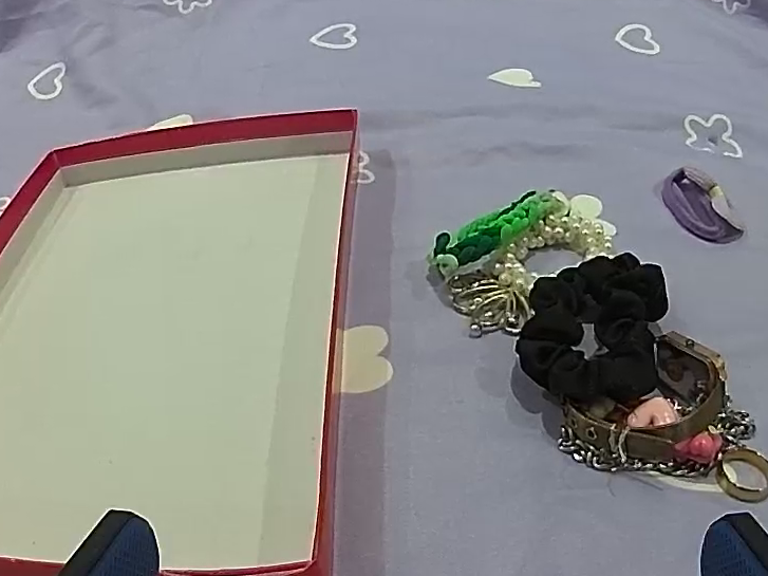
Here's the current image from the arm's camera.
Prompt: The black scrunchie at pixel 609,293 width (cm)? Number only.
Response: 5

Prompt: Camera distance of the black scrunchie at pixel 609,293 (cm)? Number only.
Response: 26

